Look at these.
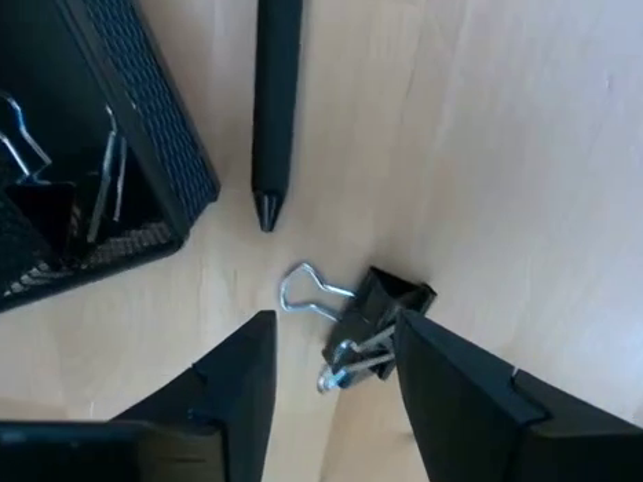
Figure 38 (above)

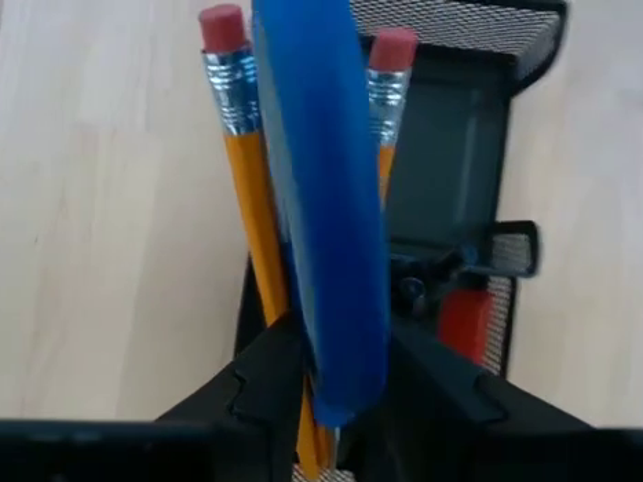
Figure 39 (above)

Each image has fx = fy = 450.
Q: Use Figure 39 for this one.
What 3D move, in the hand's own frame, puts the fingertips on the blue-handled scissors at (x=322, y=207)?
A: left: 5 millimetres, up: 41 millimetres and back: 40 millimetres
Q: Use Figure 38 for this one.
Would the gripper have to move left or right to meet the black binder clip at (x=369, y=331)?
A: right
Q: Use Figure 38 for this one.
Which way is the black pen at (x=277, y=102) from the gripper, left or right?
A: left
